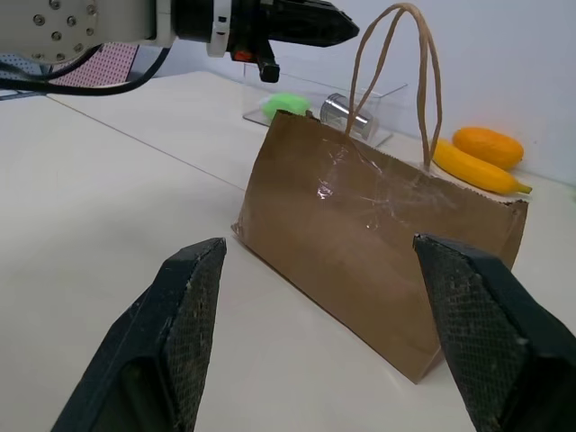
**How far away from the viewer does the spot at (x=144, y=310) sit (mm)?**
approx. 65 mm

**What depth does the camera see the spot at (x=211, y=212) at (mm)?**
approx. 377 mm

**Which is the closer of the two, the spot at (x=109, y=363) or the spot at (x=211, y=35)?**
the spot at (x=109, y=363)

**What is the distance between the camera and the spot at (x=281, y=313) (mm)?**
approx. 276 mm

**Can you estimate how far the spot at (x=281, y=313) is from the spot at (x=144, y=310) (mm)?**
approx. 220 mm

